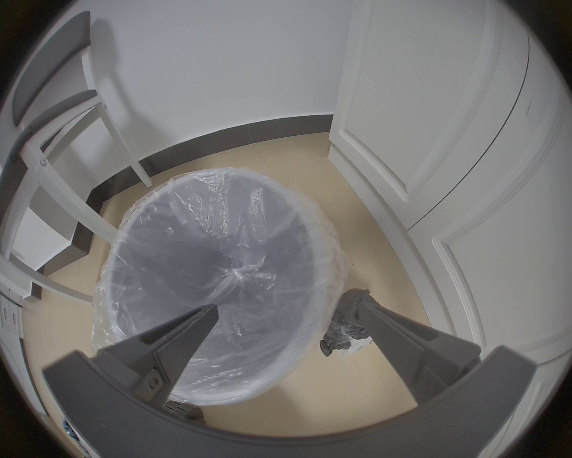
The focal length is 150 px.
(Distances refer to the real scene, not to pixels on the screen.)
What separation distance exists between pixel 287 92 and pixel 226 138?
0.304m

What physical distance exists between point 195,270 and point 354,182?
0.498 meters

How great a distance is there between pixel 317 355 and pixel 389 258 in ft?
1.001

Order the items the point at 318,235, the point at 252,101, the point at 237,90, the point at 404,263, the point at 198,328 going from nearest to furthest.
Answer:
the point at 198,328 < the point at 318,235 < the point at 404,263 < the point at 237,90 < the point at 252,101

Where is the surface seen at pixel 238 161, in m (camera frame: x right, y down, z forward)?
(-0.182, -0.260, 0.553)

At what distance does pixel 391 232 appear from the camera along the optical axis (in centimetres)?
37.9

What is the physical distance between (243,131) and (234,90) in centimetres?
16.6

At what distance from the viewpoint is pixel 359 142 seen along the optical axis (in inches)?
14.63

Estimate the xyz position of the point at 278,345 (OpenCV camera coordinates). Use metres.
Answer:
(-0.006, 0.086, 0.098)

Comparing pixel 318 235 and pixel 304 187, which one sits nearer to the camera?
pixel 318 235

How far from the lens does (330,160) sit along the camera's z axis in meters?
0.559

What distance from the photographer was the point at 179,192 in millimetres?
165

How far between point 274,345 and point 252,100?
2.234ft

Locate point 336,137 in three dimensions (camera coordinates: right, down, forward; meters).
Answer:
(0.166, -0.299, 0.449)

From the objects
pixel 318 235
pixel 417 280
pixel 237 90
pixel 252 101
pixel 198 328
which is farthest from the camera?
pixel 252 101

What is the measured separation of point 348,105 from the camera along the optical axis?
13.41 inches

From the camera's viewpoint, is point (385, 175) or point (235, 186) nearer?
point (235, 186)

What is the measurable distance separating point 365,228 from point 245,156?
50.7 cm

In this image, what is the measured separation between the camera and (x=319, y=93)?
1.674 feet

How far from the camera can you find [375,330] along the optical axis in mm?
70

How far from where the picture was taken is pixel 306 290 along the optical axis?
0.115 m

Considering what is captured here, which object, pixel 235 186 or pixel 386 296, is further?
pixel 386 296

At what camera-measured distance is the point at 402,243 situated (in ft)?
1.127
